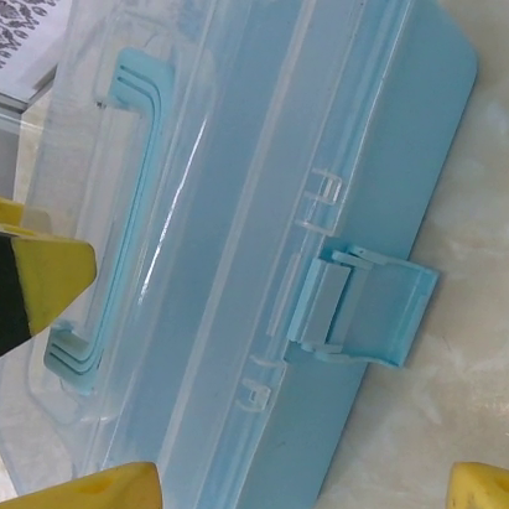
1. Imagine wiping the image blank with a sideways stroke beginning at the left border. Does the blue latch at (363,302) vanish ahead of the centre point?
no
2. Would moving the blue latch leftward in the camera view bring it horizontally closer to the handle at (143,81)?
yes
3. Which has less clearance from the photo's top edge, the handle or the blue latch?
the handle
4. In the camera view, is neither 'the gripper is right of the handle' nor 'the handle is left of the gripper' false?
yes
